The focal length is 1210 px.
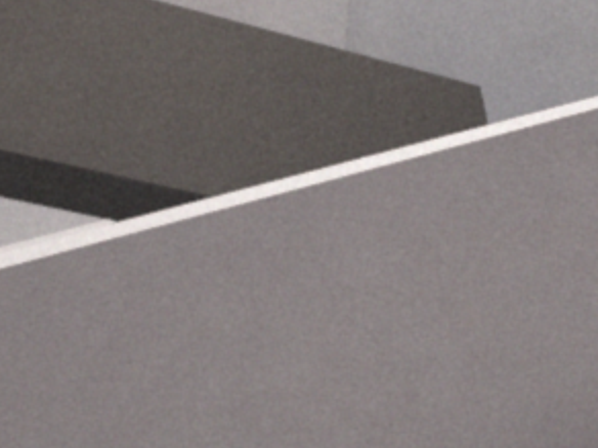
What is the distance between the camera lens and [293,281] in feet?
1.046

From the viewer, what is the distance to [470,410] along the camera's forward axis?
39.0cm

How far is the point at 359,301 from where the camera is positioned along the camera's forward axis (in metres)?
0.337

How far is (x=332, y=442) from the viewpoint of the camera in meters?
0.356

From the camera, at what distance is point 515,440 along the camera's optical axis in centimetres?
41.3

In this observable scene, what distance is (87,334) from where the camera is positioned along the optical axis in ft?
0.938

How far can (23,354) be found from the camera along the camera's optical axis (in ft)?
0.911

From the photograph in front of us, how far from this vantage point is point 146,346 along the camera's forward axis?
11.75 inches

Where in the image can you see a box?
(150,99)

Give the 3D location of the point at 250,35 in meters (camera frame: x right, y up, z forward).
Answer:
(-0.019, 0.073, 0.469)
